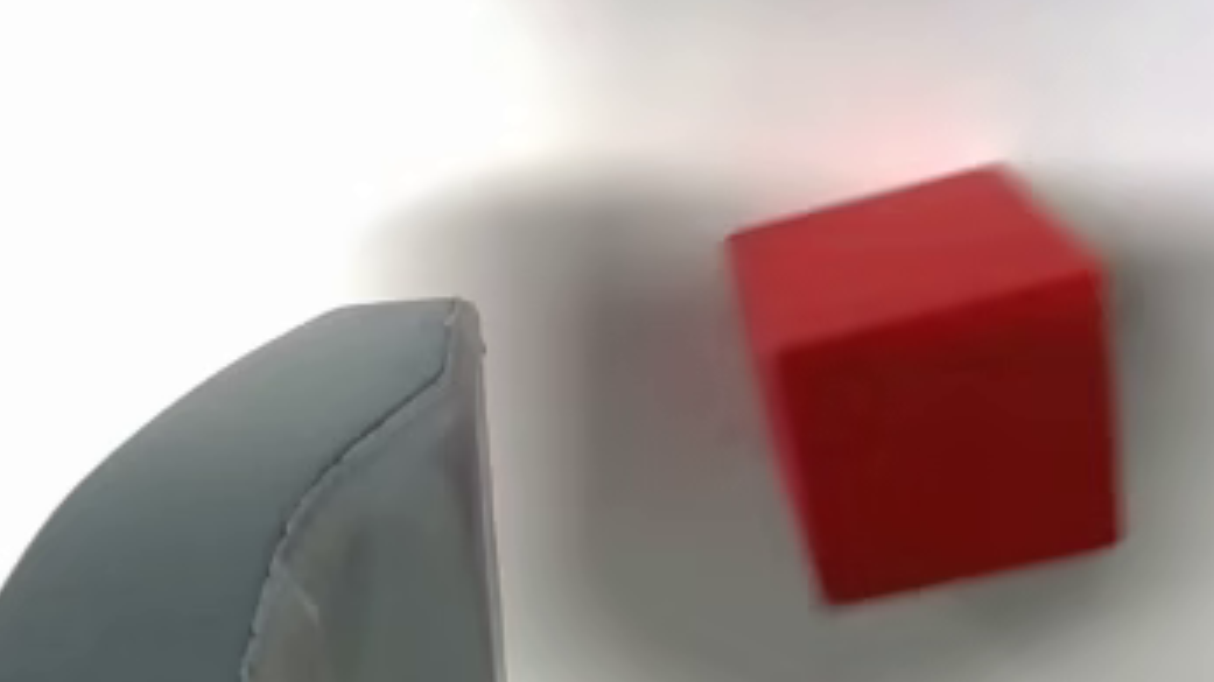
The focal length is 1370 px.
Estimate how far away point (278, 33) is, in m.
0.19
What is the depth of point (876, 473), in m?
0.17
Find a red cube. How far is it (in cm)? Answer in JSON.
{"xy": [928, 334], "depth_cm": 16.2}
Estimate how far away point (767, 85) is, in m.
0.19
